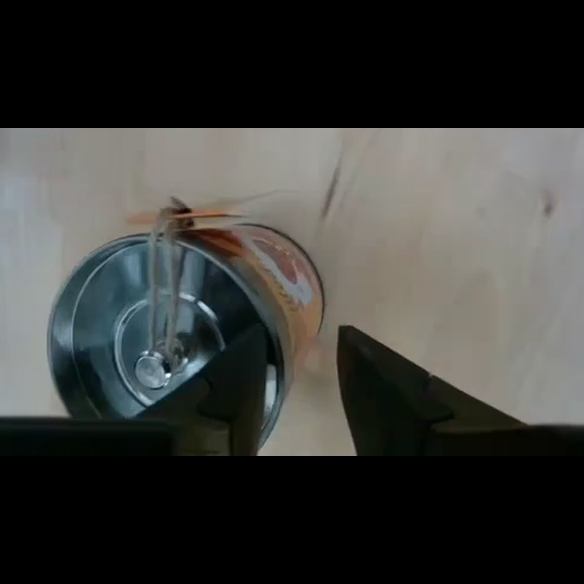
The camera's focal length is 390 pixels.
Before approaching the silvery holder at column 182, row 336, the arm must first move 3.4 cm to the left and 0.1 cm up.
